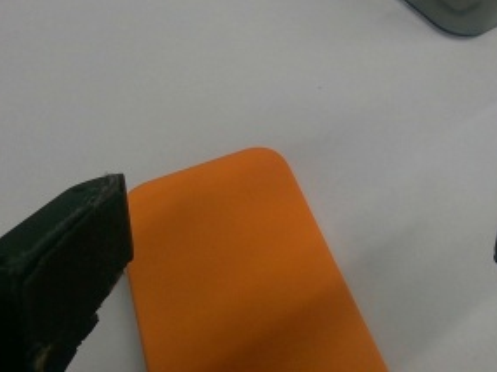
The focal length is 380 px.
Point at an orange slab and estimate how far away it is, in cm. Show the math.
Pixel: (245, 305)
Edges: (135, 296), (331, 257)
Apparent size = sqrt((331 - 135)^2 + (296 - 257)^2) = 200 px
Physical size ≈ 7.5 cm
Distance from the camera = focal length * physical size / apparent size = 380 * 7.5 / 200 = 14.2 cm
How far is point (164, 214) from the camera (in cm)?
15.5
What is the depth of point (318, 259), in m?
0.147
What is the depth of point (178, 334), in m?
0.133
